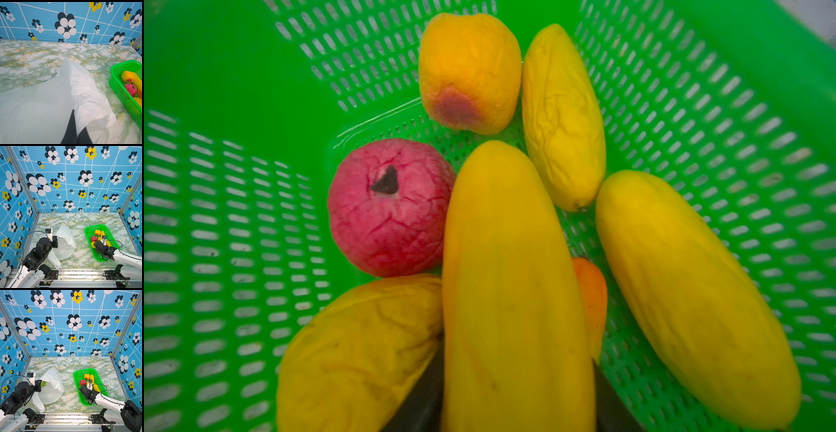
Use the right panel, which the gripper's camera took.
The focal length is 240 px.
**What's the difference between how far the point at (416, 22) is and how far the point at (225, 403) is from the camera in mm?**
About 77 millimeters.

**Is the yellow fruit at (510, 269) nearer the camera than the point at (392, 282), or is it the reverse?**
The yellow fruit at (510, 269).

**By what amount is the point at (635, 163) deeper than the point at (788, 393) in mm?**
About 64 millimeters.

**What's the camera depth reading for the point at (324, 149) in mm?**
About 179 millimeters.

